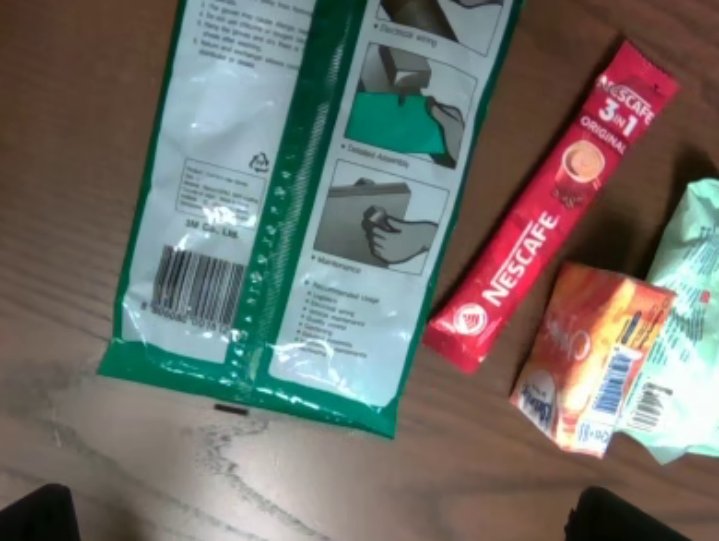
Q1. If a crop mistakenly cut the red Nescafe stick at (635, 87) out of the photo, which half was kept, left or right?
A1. left

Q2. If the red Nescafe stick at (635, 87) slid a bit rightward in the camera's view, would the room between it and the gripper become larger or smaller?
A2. larger

